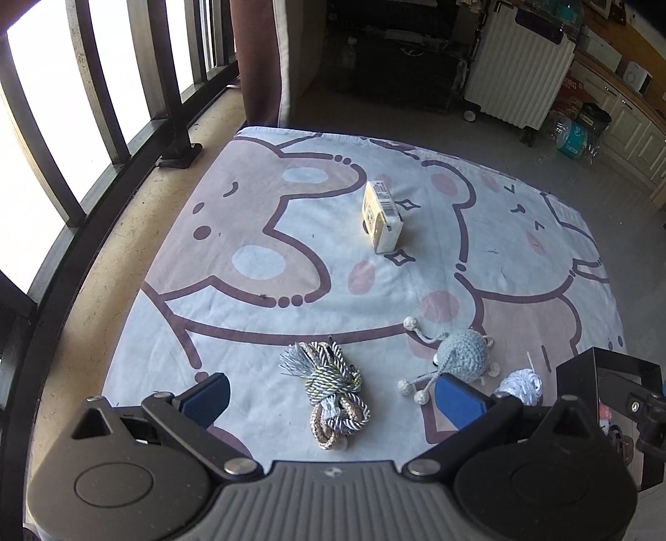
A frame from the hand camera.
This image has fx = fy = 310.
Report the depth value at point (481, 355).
25.9 cm

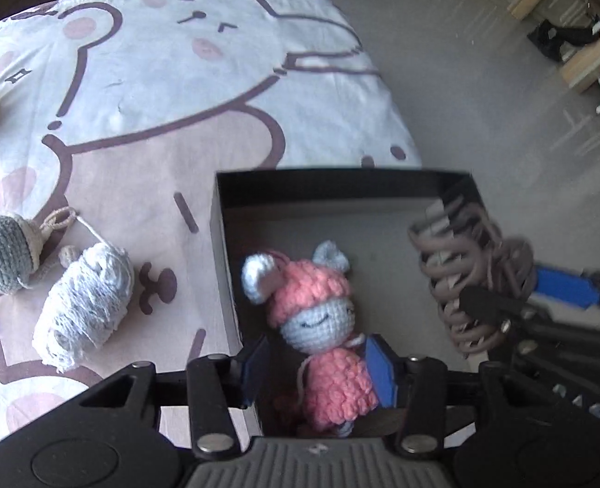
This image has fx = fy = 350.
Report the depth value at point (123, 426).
6.0 cm

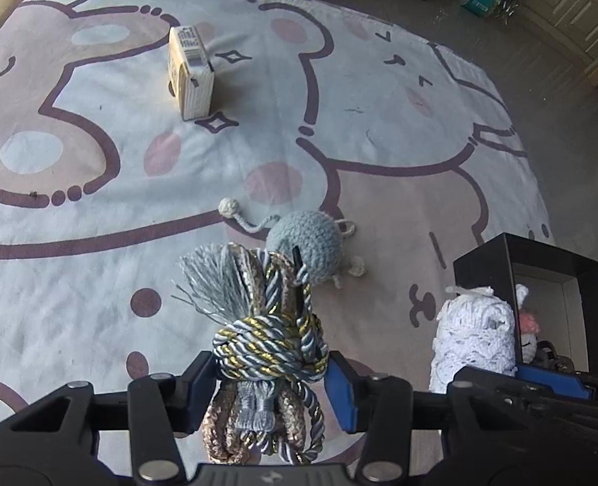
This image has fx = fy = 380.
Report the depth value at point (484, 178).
40.6 cm

